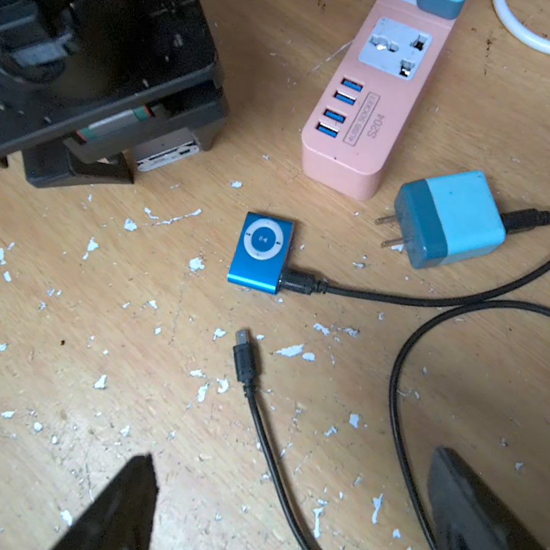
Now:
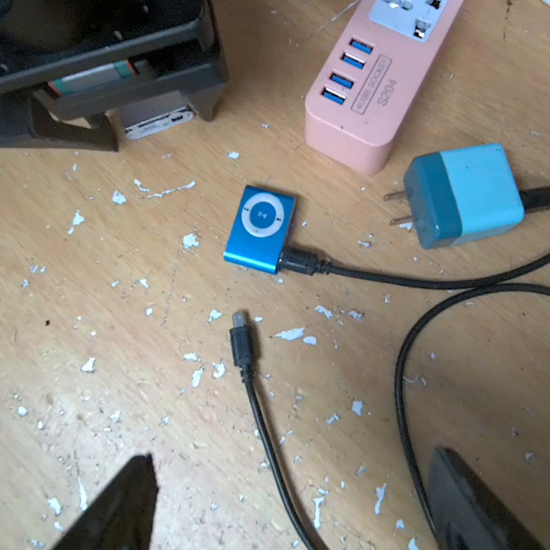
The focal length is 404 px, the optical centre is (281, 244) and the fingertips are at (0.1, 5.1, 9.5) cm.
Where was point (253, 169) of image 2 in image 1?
[254, 197]
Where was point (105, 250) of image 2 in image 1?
[117, 274]
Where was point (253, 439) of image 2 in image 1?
[255, 452]
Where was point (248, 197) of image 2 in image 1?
[250, 223]
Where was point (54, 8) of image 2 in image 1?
[91, 65]
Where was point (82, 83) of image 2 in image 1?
[106, 128]
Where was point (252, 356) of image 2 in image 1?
[254, 372]
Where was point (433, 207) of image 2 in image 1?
[421, 230]
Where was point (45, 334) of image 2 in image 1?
[60, 353]
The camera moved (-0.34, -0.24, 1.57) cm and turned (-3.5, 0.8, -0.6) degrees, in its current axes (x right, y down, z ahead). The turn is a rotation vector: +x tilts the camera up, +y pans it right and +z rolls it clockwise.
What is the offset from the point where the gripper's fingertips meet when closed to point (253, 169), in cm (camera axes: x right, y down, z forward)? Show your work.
Match in image 1: (254, 197)
Lens distortion: small
Corrected for the turn = (254, 197) rotated by (3.5, -0.8, 0.6) degrees = (249, 171)
Parallax in x = 249 - 253 = -4 px, too small to triangulate
Depth by eye: about 23.2 cm
Right of the camera: about -1.6 cm
Down from the camera: about -4.0 cm
From the fingertips = (right, down, depth) - fingertips = (-1.6, -4.0, 23.2) - (0.1, 5.1, 9.5) = (-1.7, -9.1, 13.7) cm
Would closing now pinch that exact spot? no
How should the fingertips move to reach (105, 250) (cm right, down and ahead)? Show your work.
Match in image 1: (117, 274)
Lens distortion: small
Corrected for the turn = (117, 274) rotated by (3.5, -0.8, 0.6) degrees = (111, 248)
Parallax in x = 111 - 105 = 6 px, too small to triangulate
Depth by eye: about 22.6 cm
Right of the camera = (x - centre x) * depth / focal length = (105 - 281) * 22.6 / 404 = -9.8 cm
Down from the camera = (y - centre y) * depth / focal length = (250 - 244) * 22.6 / 404 = 0.3 cm
From the fingertips = (right, down, depth) - fingertips = (-9.8, 0.3, 22.6) - (0.1, 5.1, 9.5) = (-9.9, -4.8, 13.1) cm
Would closing now pinch that exact spot? no
